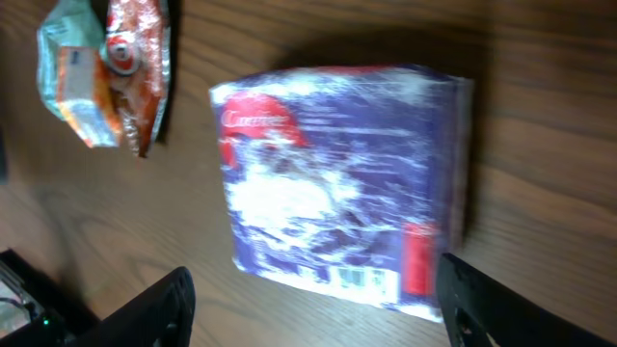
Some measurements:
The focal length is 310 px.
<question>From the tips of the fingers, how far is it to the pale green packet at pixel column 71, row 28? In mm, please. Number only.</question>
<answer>282</answer>
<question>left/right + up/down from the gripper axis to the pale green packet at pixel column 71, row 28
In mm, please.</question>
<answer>left: 187, up: 73</answer>
